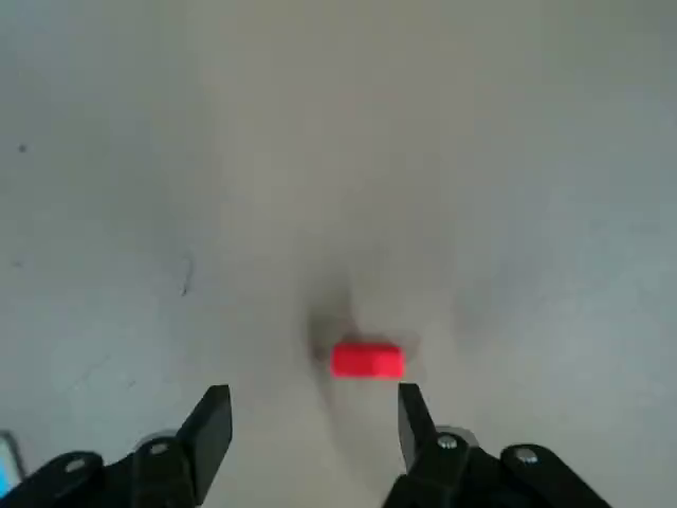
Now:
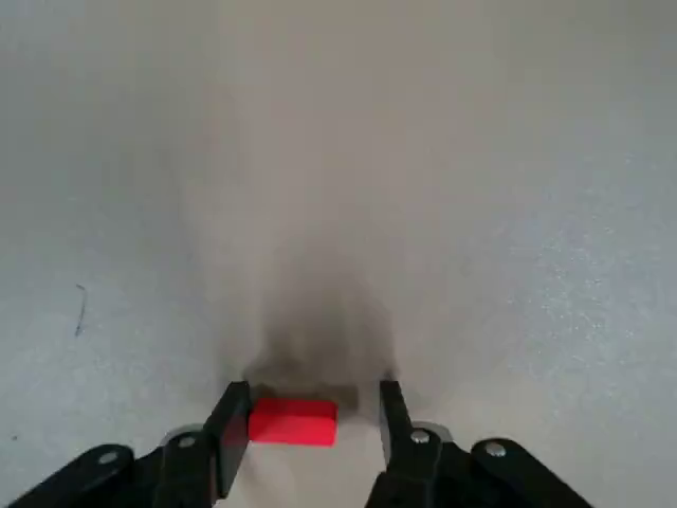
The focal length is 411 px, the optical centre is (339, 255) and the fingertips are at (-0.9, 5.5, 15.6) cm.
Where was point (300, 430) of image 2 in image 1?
[371, 368]
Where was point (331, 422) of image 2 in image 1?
[398, 361]
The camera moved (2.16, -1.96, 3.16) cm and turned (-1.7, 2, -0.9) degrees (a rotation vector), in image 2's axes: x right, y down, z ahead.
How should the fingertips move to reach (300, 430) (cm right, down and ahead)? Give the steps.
In image 1: (371, 368)
Lens distortion: small
Without the rotation = (371, 368) rotated by (1.7, -2, 0.9) degrees = (355, 355)
Disparity in y = 355 - 430 = -75 px
Pixels from centre = 355 - 255 = 100 px
Depth = (focal length · move down - pixels from centre · move ahead) / disparity = (411 · (-1.96) - 100 · 3.16) / (-75) = (-805.56 - 316) / (-75) = -1121.56 / (-75) = 15.0 cm
Right of the camera = (x - centre x) · depth / focal length = (300 - 339) · 15.0 / 411 = -1.4 cm
Down from the camera = (y - centre y) · depth / focal length = (430 - 255) · 15.0 / 411 = 6.4 cm
From the fingertips = (right, down, depth) - fingertips = (-1.4, 6.4, 15.0) - (-0.9, 5.5, 15.6) = (-0.5, 0.9, -0.6) cm
Is that point where the fingertips would close? yes
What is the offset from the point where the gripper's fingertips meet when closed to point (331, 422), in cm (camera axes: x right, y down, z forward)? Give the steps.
In image 1: (398, 361)
Lens distortion: small
Without the rotation = (398, 361) rotated by (1.7, -2, 0.9) degrees = (382, 348)
Disparity in y = 348 - 422 = -74 px
Pixels from centre = 348 - 255 = 93 px
Depth = (focal length · move down - pixels from centre · move ahead) / disparity = (411 · (-1.96) - 93 · 3.16) / (-74) = (-805.56 - 293.88) / (-74) = -1099.44 / (-74) = 14.9 cm
Right of the camera = (x - centre x) · depth / focal length = (331 - 339) · 14.9 / 411 = -0.3 cm
Down from the camera = (y - centre y) · depth / focal length = (422 - 255) · 14.9 / 411 = 6.1 cm
From the fingertips = (right, down, depth) - fingertips = (-0.3, 6.1, 14.9) - (-0.9, 5.5, 15.6) = (0.6, 0.6, -0.7) cm
Is that point where the fingertips would close? yes
